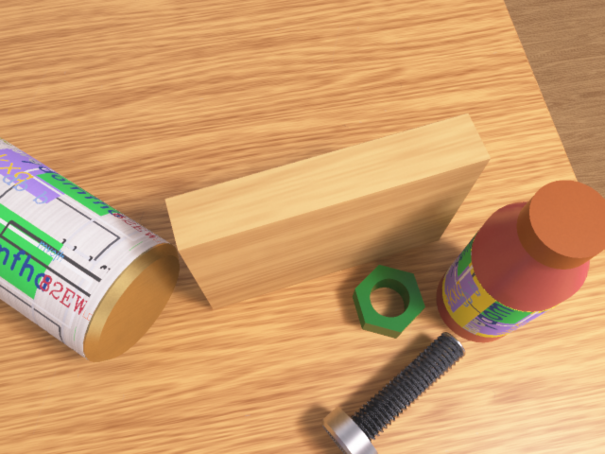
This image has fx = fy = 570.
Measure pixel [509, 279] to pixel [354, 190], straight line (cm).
7
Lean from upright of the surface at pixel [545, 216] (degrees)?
90
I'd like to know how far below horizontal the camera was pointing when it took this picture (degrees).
68
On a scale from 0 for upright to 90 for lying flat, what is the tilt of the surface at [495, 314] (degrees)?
0
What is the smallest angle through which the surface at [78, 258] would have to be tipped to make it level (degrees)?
0
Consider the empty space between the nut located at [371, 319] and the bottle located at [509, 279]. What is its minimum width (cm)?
1
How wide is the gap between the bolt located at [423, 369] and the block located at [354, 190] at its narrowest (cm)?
5
